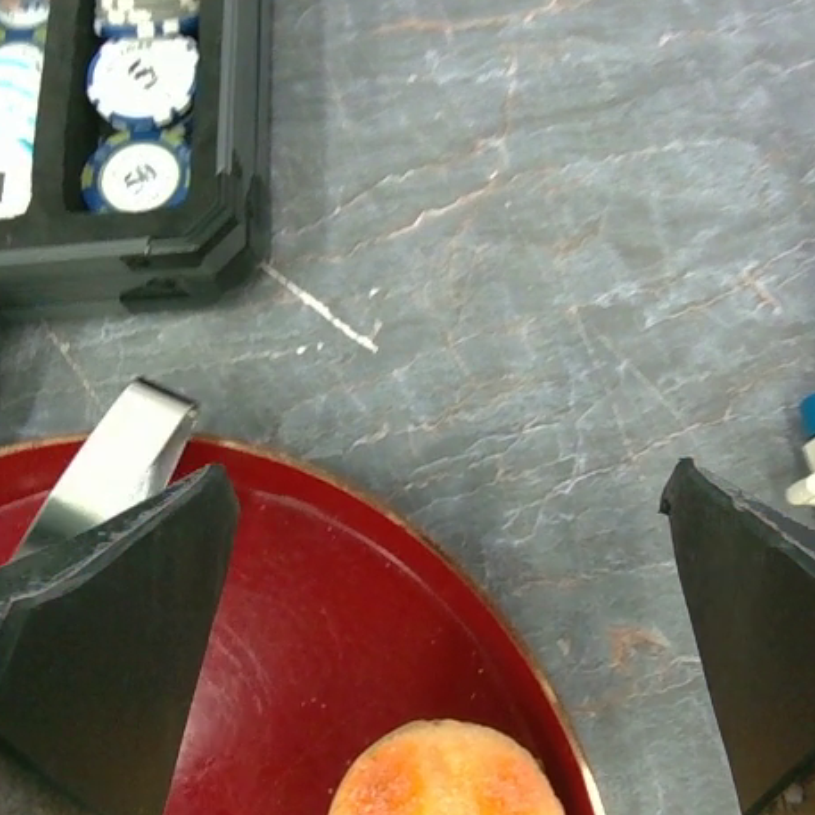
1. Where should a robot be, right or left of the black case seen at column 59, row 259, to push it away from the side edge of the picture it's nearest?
Left.
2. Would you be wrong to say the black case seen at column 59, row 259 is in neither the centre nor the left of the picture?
Yes.
